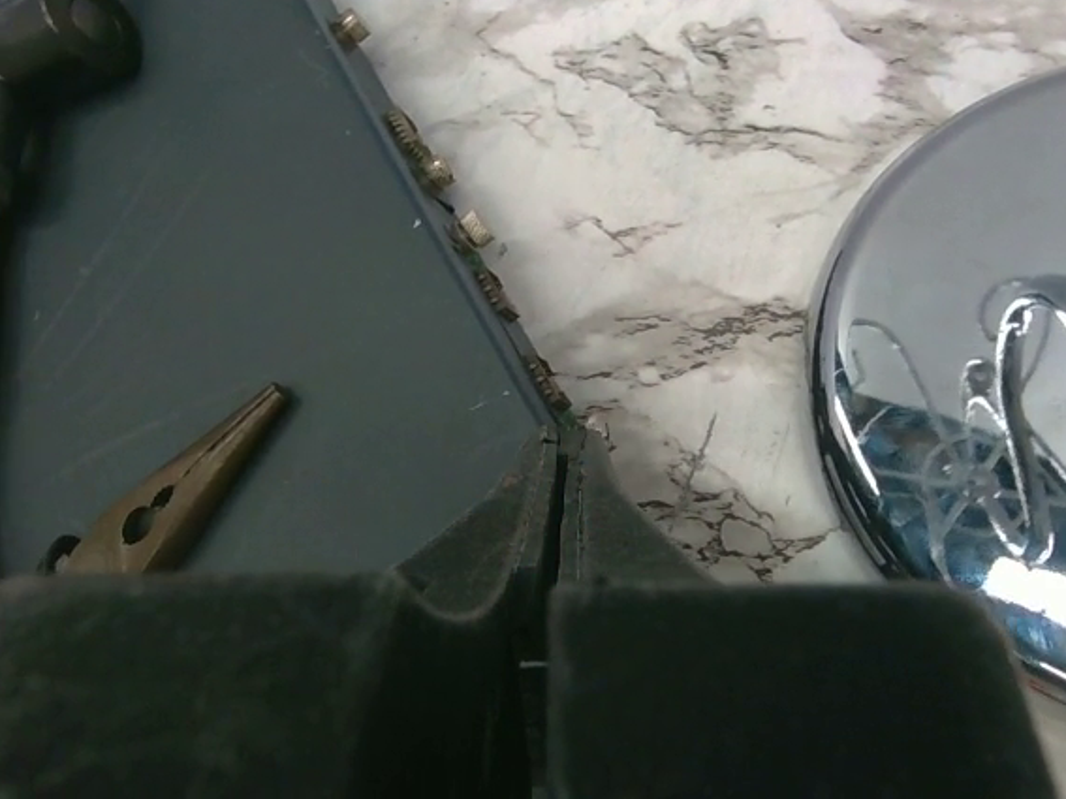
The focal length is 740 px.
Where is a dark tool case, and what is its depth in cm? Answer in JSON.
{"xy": [226, 230], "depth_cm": 20.3}
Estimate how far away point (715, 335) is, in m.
0.195
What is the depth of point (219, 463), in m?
0.173
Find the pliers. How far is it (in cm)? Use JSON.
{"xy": [151, 527], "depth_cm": 17.0}
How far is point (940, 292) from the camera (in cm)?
16.2
